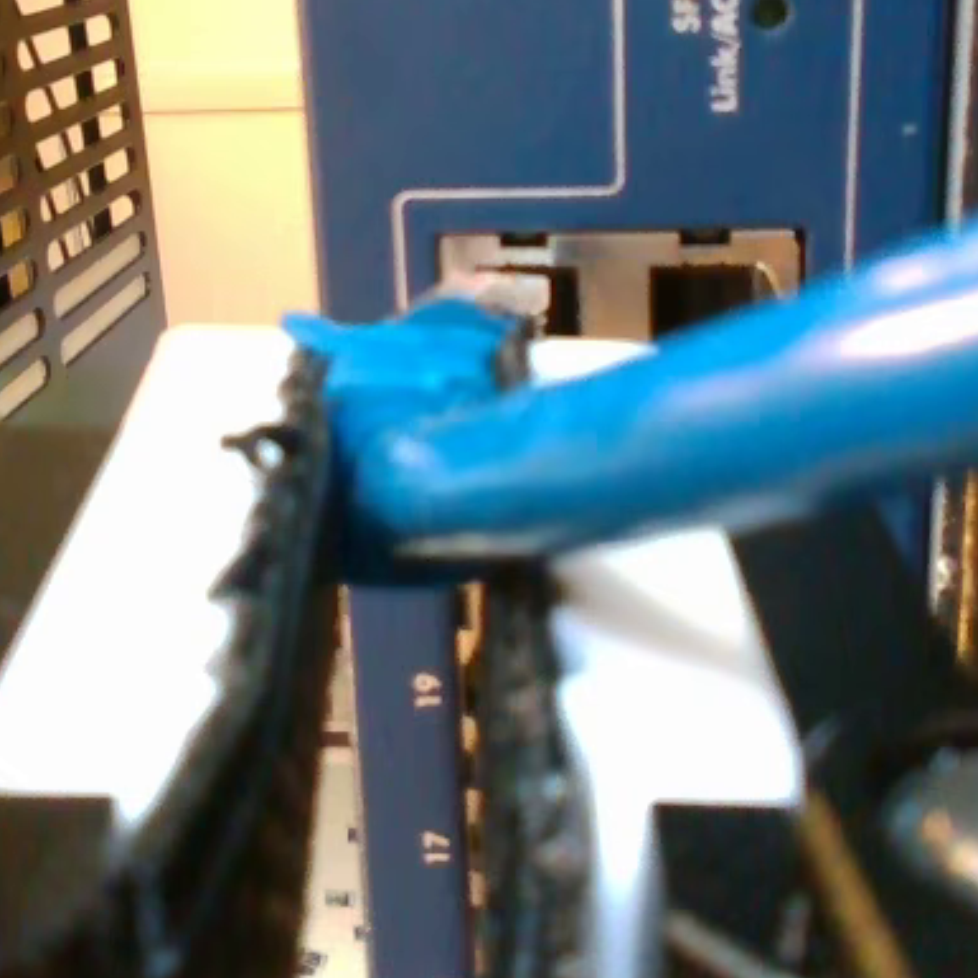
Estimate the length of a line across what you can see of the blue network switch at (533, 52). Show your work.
True size: about 4.5 cm
Endpoints: (306, 52), (948, 52)
Size in pixels = 948 - 306 = 642 px
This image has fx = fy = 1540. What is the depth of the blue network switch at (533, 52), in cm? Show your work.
Depth = focal length * true size / size in pixels = 1540 * 4.5 / 642 = 10.8 cm
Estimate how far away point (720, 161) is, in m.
0.111
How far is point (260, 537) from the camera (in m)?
0.084
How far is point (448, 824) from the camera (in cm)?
13.5
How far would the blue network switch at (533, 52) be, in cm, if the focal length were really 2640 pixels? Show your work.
Depth = focal length * true size / size in pixels = 2640 * 4.5 / 642 = 18.5 cm
